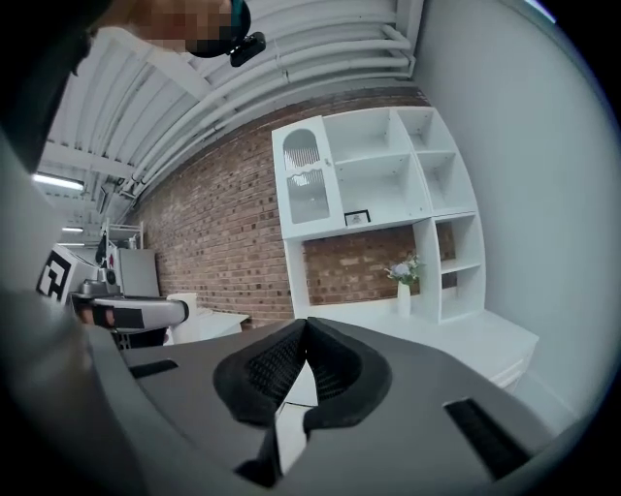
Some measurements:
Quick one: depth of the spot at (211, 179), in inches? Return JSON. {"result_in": 48.0}
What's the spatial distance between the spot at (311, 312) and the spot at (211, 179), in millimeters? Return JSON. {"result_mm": 1492}
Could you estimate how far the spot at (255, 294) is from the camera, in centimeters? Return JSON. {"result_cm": 107.1}
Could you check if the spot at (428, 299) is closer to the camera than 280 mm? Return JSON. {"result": false}
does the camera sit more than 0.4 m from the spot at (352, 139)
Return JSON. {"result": true}
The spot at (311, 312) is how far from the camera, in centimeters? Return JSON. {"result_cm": 88.0}
